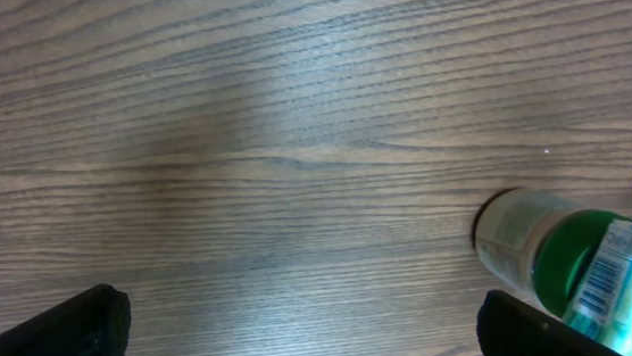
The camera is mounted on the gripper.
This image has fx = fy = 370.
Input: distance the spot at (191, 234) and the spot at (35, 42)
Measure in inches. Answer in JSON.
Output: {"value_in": 5.7}
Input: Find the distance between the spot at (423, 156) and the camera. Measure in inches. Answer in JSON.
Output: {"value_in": 10.0}
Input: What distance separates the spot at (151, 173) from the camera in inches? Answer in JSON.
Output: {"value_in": 9.0}
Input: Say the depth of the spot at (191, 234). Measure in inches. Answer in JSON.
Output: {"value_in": 9.5}
